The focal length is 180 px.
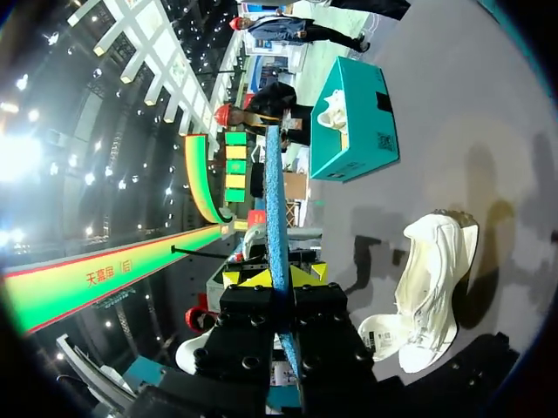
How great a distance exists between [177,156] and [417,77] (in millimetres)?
7616

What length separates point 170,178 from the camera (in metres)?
6.07

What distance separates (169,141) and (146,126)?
1277 mm

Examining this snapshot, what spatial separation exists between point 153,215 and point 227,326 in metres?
6.96

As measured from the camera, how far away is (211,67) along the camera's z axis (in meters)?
6.30

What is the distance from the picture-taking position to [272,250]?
0.09 metres

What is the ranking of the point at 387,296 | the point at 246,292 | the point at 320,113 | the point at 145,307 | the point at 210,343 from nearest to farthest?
the point at 210,343 < the point at 246,292 < the point at 387,296 < the point at 320,113 < the point at 145,307

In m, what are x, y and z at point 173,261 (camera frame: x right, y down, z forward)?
(-4.248, 2.390, 6.022)

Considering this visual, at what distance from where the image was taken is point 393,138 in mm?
368

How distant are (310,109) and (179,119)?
671.1 cm

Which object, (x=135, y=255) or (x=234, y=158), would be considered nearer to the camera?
(x=135, y=255)

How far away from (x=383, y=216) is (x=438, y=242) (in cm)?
28.3

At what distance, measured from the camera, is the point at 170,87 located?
484.1 cm

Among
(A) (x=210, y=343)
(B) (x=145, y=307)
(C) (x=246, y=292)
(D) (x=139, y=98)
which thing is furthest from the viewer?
(B) (x=145, y=307)

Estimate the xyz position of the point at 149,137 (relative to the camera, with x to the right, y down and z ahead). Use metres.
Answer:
(-4.453, -2.116, 4.728)

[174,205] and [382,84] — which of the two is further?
[174,205]

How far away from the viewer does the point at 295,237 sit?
3.38 meters

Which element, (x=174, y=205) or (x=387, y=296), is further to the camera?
(x=174, y=205)

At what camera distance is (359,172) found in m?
0.54

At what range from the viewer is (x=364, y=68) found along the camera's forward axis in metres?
0.38

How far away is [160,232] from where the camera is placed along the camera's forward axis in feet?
18.66

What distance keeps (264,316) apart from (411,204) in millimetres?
382

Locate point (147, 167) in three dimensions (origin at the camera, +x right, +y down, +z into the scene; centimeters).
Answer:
(-450.6, -109.6, 489.9)
